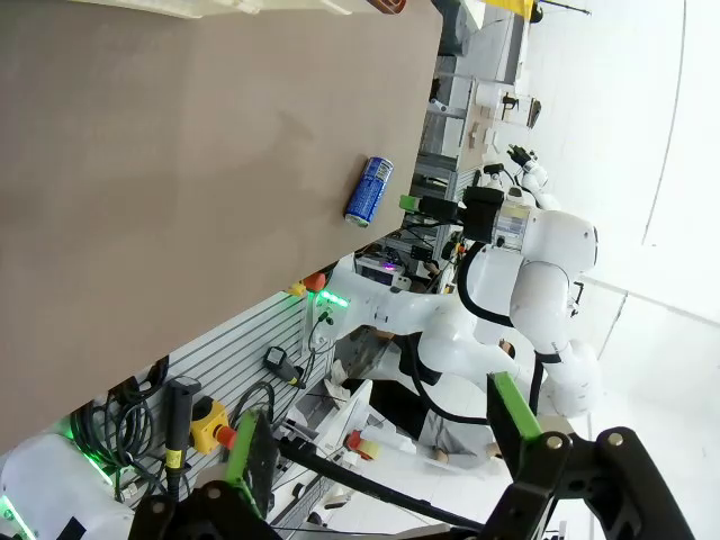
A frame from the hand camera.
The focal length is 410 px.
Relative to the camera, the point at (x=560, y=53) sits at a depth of 139 in.
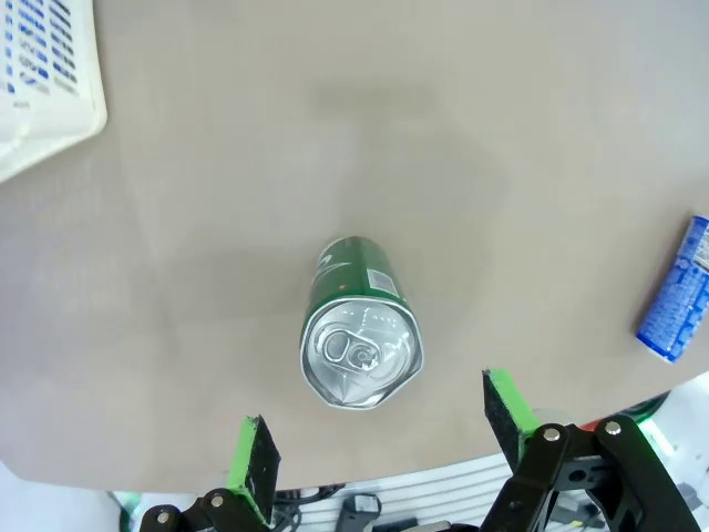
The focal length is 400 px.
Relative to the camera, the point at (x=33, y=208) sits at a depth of 11 in.
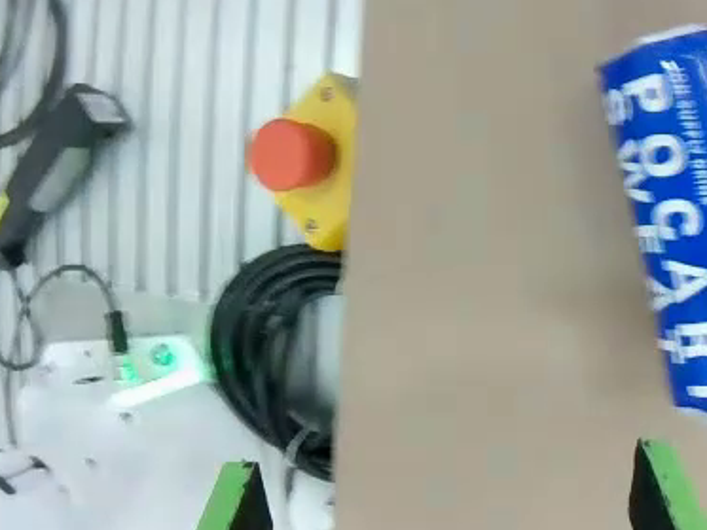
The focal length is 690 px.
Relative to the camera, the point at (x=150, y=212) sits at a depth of 20 in.
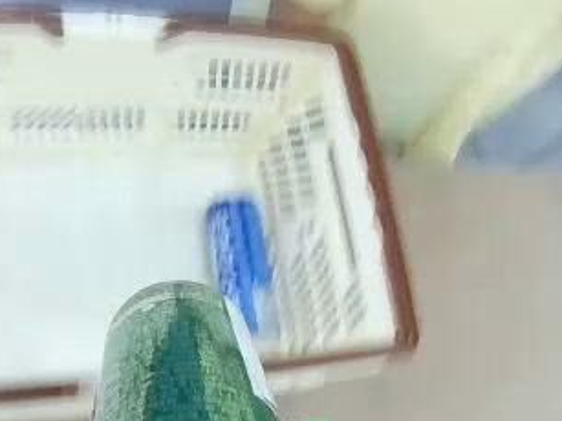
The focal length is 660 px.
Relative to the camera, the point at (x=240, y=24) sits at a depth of 19 in.
